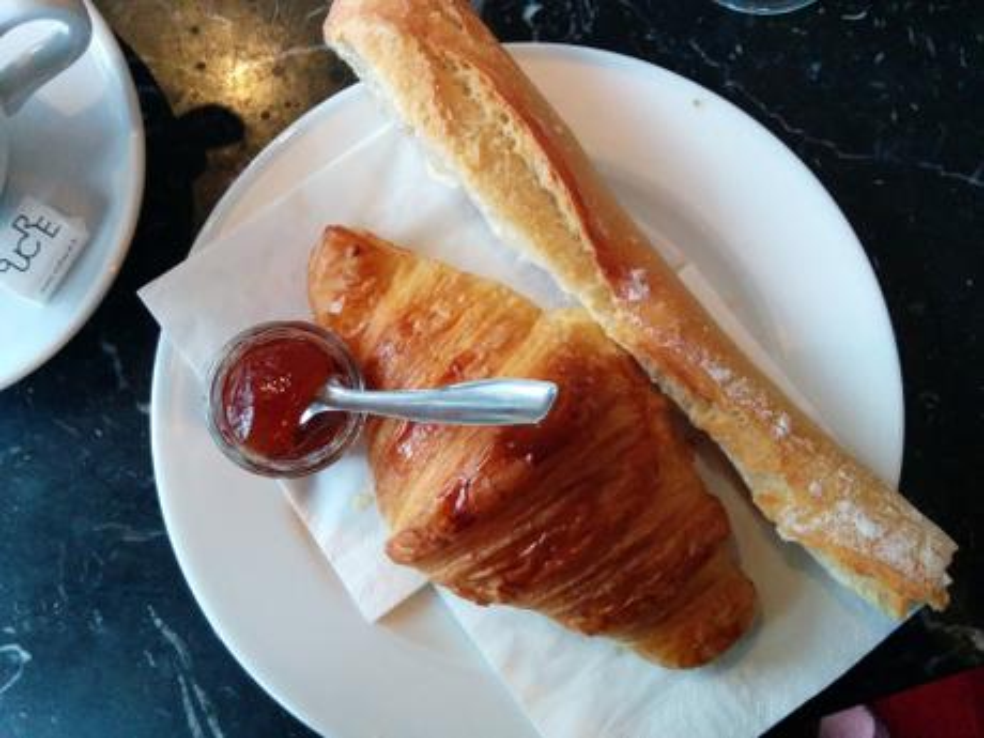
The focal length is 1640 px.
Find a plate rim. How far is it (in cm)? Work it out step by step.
Location: (343, 99)
Opposite edges: (157, 452), (792, 150)
Size in the image = √((792 - 157)² + (452 - 150)²) = 703 px
True size ≈ 22.0 cm
Distance from the camera = focal length × true size / size in the image = 1640 × 22.0 / 703 = 51.3 cm
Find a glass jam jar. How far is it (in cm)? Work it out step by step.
Location: (281, 398)
Opposite edges: (270, 475), (291, 321)
Size in the image = √((291 - 270)² + (475 - 321)²) = 155 px
True size ≈ 4.6 cm
Distance from the camera = focal length × true size / size in the image = 1640 × 4.6 / 155 = 48.7 cm
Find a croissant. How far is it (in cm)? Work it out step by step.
Location: (535, 484)
Opposite edges: (321, 244), (724, 647)
Size in the image = √((724 - 321)² + (647 - 244)²) = 570 px
True size ≈ 16.6 cm
Distance from the camera = focal length × true size / size in the image = 1640 × 16.6 / 570 = 47.8 cm
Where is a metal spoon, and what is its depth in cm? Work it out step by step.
Location: (448, 403)
Opposite edges: (304, 411), (555, 398)
Size in the image = √((555 - 304)² + (411 - 398)²) = 251 px
True size ≈ 7.0 cm
Distance from the camera = focal length × true size / size in the image = 1640 × 7.0 / 251 = 45.7 cm
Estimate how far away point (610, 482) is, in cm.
47.4
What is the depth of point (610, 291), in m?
0.478
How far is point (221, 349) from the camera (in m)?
0.507
